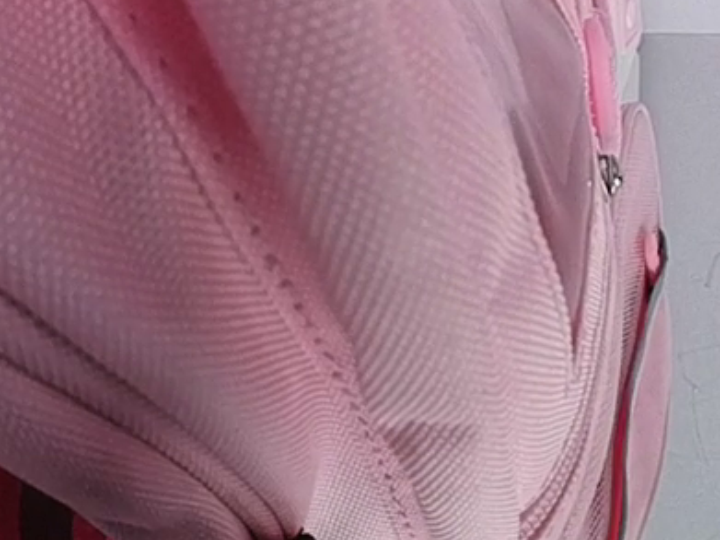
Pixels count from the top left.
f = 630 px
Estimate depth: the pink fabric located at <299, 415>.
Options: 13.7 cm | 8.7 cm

8.7 cm

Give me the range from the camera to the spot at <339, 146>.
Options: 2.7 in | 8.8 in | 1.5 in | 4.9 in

2.7 in

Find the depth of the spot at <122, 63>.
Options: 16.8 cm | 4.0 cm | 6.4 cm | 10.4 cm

6.4 cm

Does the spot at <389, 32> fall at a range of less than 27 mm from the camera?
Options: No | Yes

No

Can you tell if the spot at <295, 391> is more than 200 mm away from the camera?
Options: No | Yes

No

